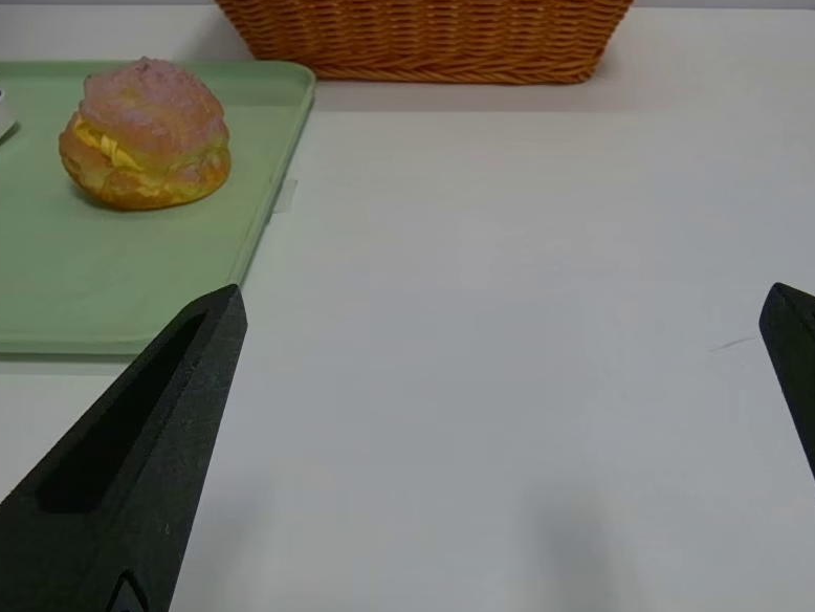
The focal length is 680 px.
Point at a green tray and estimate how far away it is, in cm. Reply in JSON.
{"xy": [10, 269], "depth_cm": 30.2}
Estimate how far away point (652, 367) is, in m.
0.259
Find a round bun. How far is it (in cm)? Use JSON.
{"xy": [146, 156], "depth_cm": 31.7}
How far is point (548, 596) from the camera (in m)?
0.192
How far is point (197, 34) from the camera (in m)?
0.524
